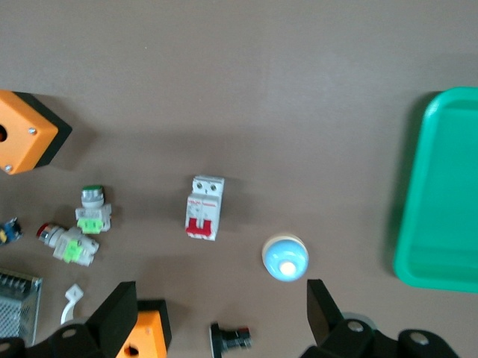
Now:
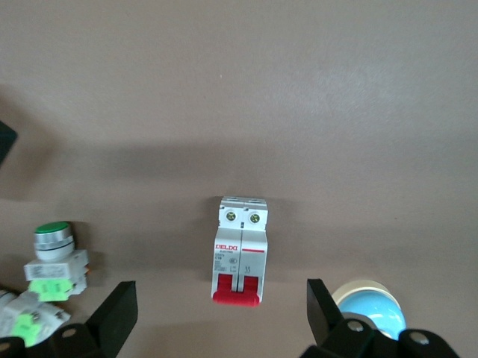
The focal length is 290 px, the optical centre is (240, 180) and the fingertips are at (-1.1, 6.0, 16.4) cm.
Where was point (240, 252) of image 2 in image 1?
[202, 205]
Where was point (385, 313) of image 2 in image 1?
[297, 253]
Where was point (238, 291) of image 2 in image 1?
[200, 228]
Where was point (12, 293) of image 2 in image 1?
[63, 228]
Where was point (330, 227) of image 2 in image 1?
[265, 198]
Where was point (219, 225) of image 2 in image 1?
[193, 191]
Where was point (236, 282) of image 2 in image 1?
[199, 222]
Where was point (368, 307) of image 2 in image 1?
[286, 249]
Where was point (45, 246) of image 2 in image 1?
[87, 199]
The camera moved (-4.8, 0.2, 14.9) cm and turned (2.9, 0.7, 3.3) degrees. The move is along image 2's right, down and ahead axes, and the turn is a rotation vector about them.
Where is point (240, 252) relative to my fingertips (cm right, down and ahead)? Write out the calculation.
Match in image 1: (202, 205)
Lens distortion: small
With the camera's turn undone = (202, 205) rotated by (-2.9, -0.7, -3.3) degrees = (200, 222)
Parallax in x = 200 - 240 = -40 px
Pixels from centre = 200 - 240 = -40 px
Depth = (focal length * move right - pixels from centre * move ahead) / parallax = (290 * (-4.8) - (-40) * 14.9) / (-40) = (-1392 - (-596)) / (-40) = -796 / (-40) = 19.9 cm
Right of the camera = (x - centre x) * depth / focal length = (240 - 240) * 19.9 / 290 = 0.0 cm
Down from the camera = (y - centre y) * depth / focal length = (252 - 180) * 19.9 / 290 = 4.9 cm
Offset = (right, down, depth) - fingertips = (0.0, 4.9, 19.9) - (-1.1, 6.0, 16.4) = (1.1, -1.1, 3.5) cm
Would the fingertips close on that exact spot? no
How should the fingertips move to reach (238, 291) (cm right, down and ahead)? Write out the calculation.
Match in image 1: (200, 228)
Lens distortion: small
With the camera's turn undone = (200, 228) rotated by (-2.9, -0.7, -3.3) degrees = (199, 246)
Parallax in y = 246 - 291 = -45 px
Pixels from centre = 246 - 180 = 66 px
Depth = (focal length * move down - pixels from centre * move ahead) / parallax = (290 * 0.2 - 66 * 14.9) / (-45) = (58 - 983.4) / (-45) = -925.4 / (-45) = 20.6 cm
Right of the camera = (x - centre x) * depth / focal length = (238 - 240) * 20.6 / 290 = -0.1 cm
Down from the camera = (y - centre y) * depth / focal length = (291 - 180) * 20.6 / 290 = 7.9 cm
Offset = (right, down, depth) - fingertips = (-0.1, 7.9, 20.6) - (-1.1, 6.0, 16.4) = (1.0, 1.9, 4.2) cm
Would the fingertips close on that exact spot? no
